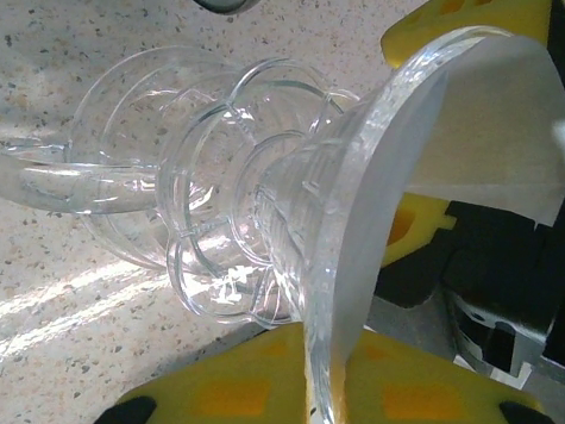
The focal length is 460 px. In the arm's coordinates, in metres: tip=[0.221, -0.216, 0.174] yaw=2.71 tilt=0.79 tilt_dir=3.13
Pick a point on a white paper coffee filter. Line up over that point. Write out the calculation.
White paper coffee filter: pixel (491, 133)
Spot straight below the gripper: (85, 208)
Gap right in the picture ≈ 0.068 m
Gap up in the picture ≈ 0.040 m
Picture right, in the arm's axes = (cos(yaw), sin(yaw)) = (cos(2.71), sin(2.71)) = (-0.908, 0.418)
Picture up, in the arm's axes = (-sin(yaw), cos(yaw)) = (-0.418, -0.908)
Move = gap right × picture right + gap up × picture up = 0.068 × (-0.908, 0.418) + 0.040 × (-0.418, -0.908) = (-0.078, -0.008) m
Target = tip + move = (0.221, -0.216) + (-0.078, -0.008) = (0.143, -0.224) m
Distance to move = √((-0.078)² + (-0.008)²) = 0.078 m
Already lined up (within 0.02 m)? 0.078 ≥ 0.02, so no
